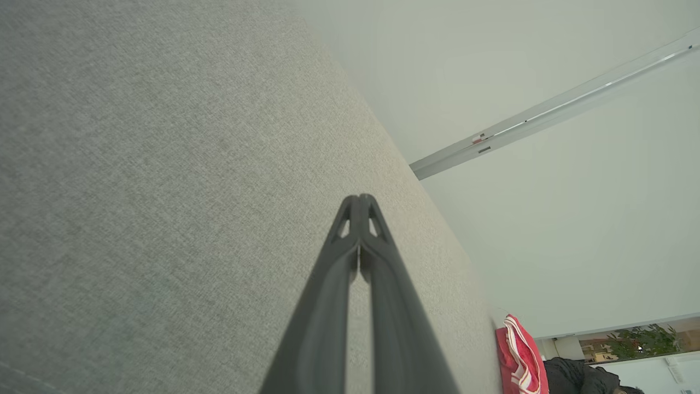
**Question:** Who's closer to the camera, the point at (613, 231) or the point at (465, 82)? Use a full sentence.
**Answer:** Of the point at (465, 82) and the point at (613, 231), the one nearer the lens is the point at (465, 82).

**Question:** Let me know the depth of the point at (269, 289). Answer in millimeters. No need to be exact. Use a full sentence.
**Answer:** The point at (269, 289) has a depth from the camera of 185 mm.

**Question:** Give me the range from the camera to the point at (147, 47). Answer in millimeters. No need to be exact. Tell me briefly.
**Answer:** The point at (147, 47) is at a depth of 174 mm.

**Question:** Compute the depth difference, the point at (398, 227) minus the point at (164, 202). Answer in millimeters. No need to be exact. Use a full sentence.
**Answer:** Subtracting the depth of the point at (164, 202) from that of the point at (398, 227) gives 197 mm.

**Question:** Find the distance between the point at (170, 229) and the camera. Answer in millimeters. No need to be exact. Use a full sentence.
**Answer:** The camera sees the point at (170, 229) at a depth of 151 mm.

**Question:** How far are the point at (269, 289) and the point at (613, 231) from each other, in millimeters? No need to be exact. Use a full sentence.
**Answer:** The real-world distance between the point at (269, 289) and the point at (613, 231) is approximately 1116 mm.

